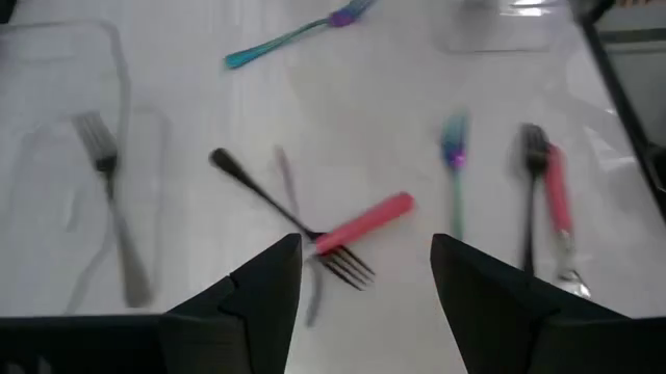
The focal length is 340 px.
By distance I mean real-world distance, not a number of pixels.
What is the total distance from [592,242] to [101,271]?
1.543 feet

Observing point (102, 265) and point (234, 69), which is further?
point (234, 69)

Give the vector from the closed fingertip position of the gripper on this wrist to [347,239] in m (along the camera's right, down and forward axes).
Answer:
(0.000, 0.025, 0.190)

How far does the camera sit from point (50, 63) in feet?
1.26

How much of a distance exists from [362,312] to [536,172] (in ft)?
0.79

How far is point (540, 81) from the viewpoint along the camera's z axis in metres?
0.42

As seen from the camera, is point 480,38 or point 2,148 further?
point 480,38

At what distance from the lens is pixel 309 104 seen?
1.256 ft

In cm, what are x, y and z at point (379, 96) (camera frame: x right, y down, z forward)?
(5.1, -11.0, 39.4)

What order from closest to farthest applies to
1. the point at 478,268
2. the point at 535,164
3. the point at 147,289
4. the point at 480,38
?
the point at 478,268, the point at 147,289, the point at 535,164, the point at 480,38

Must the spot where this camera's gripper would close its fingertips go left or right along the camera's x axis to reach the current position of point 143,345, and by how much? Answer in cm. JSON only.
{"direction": "left", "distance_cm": 3.1}

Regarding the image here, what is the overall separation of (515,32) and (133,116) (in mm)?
484

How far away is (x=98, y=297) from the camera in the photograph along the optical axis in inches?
11.33

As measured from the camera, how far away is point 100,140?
1.142ft

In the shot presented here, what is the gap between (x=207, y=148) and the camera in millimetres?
352

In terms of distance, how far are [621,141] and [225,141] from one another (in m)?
0.45

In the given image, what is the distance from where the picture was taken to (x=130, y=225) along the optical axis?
0.31m

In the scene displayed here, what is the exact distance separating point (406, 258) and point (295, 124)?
0.18 meters

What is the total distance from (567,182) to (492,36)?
21.4 centimetres

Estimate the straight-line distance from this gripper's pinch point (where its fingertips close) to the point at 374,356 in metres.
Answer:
0.21

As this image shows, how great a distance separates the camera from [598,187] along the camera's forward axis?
363mm

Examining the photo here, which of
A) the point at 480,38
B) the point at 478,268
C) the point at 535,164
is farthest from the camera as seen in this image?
the point at 480,38

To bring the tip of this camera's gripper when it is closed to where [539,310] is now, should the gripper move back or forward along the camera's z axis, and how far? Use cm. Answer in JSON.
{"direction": "back", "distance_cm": 4.9}

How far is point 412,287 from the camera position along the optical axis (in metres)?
0.31

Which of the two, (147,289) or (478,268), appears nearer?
(478,268)

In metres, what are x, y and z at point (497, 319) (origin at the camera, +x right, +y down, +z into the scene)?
(0.034, 0.027, 0.071)

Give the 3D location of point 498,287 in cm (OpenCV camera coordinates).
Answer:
(3.4, 2.0, 7.0)
